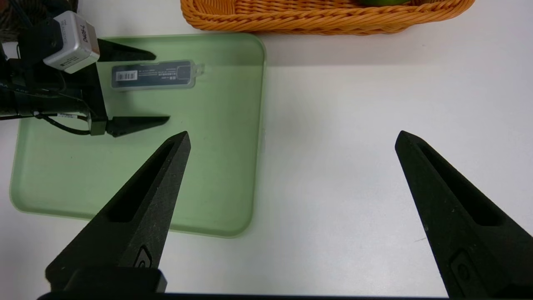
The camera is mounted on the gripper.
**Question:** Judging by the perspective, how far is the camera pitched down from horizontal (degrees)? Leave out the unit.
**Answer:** 77

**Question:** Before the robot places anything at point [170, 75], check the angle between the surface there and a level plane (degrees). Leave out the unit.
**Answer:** 3

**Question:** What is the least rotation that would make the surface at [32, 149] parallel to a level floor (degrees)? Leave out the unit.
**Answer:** 1

